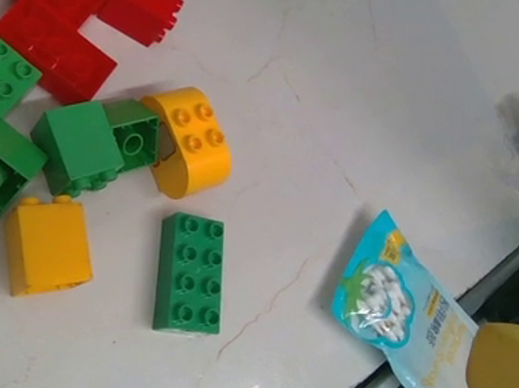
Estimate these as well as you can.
Q1. A card covers exactly one half of the image, left or right. Which half must it be if the blue-white snack packet near <408, 326> is hidden? Format: JSON
A1. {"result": "right"}

Q2. In a camera frame with z pointing forward, is the z-offset from the yellow-orange block near <47, 246> to the blue-white snack packet near <408, 326> positive or negative? Format: JSON
A2. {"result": "positive"}

Q3. If I poke the left side of the blue-white snack packet near <408, 326>, as seen in the image, does it move closer to the yellow-orange block near <47, 246>? Format: JSON
A3. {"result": "no"}

Q4. Suppose this photo were printed on window glass so it reads correctly from indoors. Seen from indoors, is the yellow-orange block near <47, 246> to the left or right of the flat green brick near <187, 270>? Format: JSON
A4. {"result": "left"}

Q5. Which direction should the blue-white snack packet near <408, 326> be pushed, toward the camera or away from the camera, so it ends up the same distance from the lens as the yellow-orange block near <47, 246>? Format: JSON
A5. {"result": "toward the camera"}

